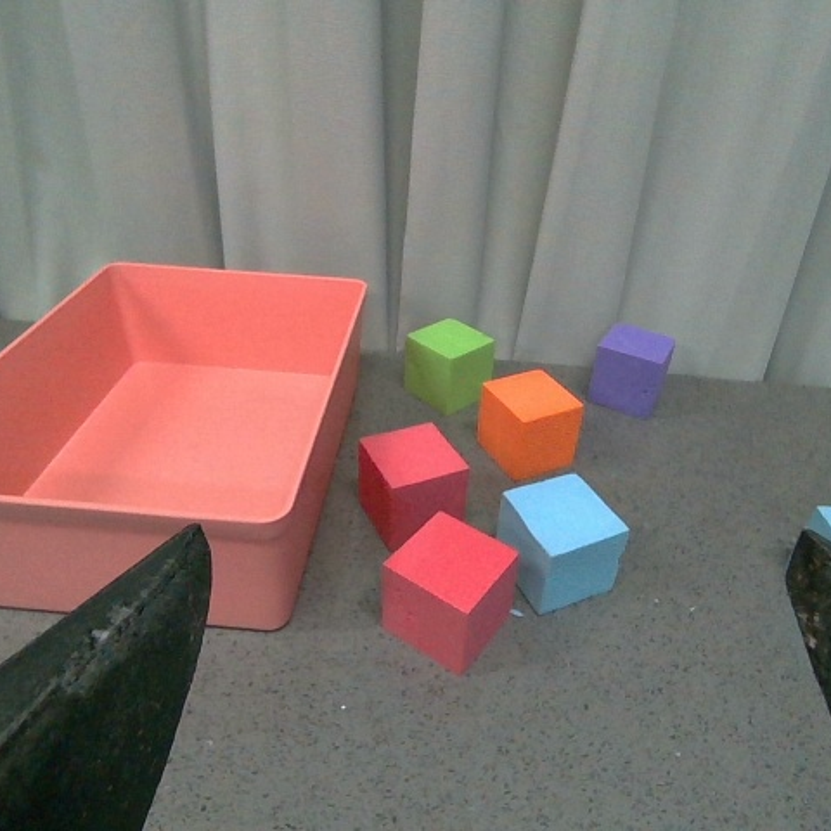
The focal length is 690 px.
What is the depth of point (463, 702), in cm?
39.3
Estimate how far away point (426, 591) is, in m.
0.39
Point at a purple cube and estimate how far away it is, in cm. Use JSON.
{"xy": [632, 355], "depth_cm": 63.3}
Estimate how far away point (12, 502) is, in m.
0.36
